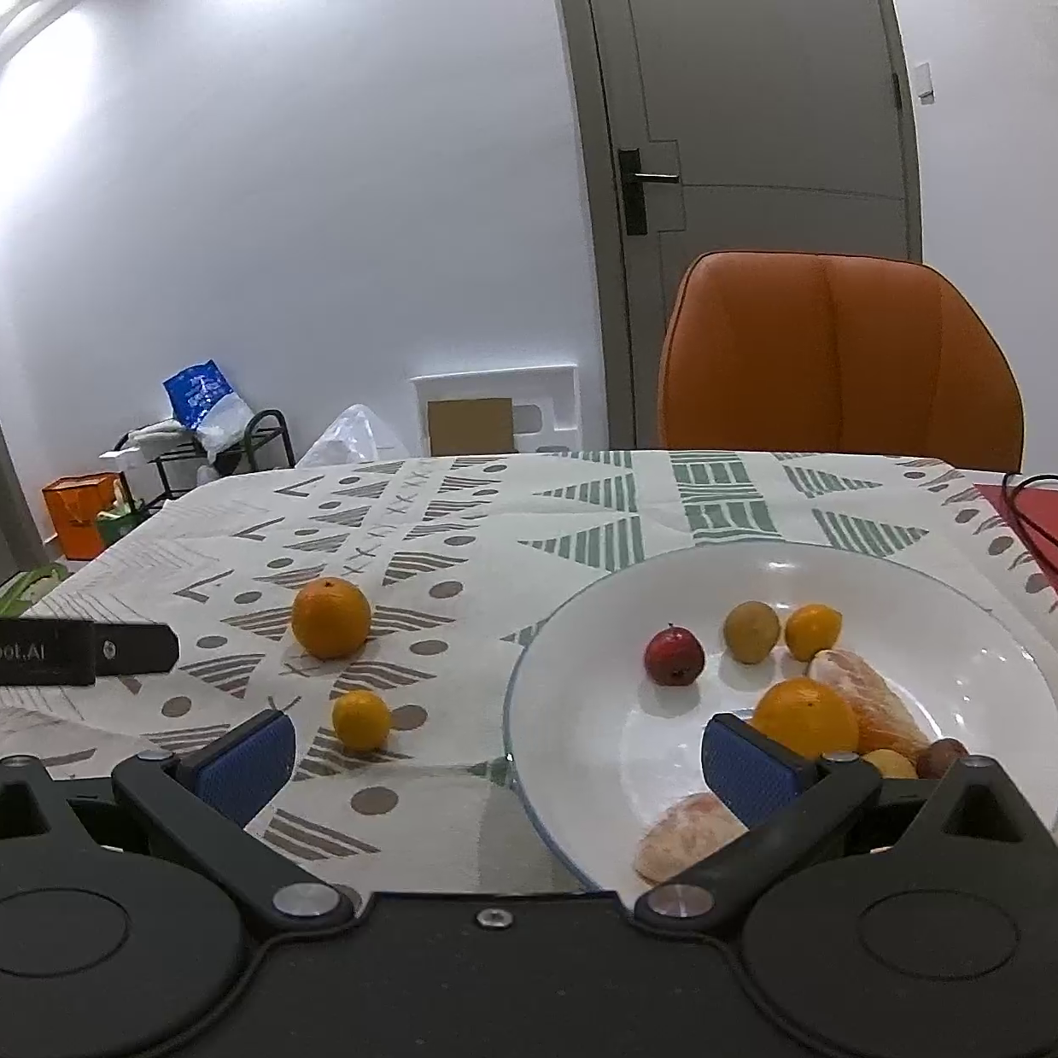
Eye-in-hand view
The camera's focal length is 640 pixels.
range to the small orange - 25 cm.
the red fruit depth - 25 cm.
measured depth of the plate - 18 cm.
